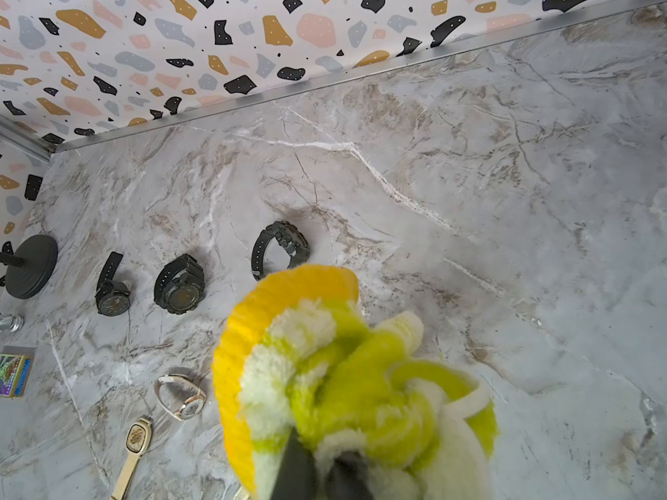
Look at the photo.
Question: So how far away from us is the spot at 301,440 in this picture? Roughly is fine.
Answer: The z-distance from the camera to the spot at 301,440 is 0.08 m.

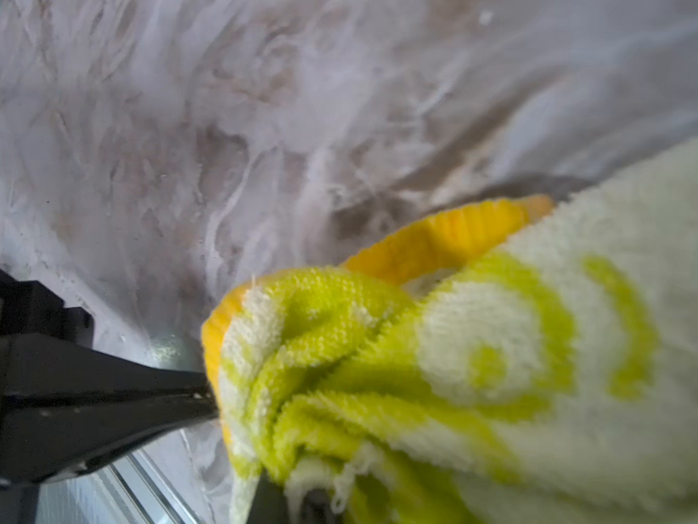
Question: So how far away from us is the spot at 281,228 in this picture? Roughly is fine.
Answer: The z-distance from the camera to the spot at 281,228 is 0.13 m.

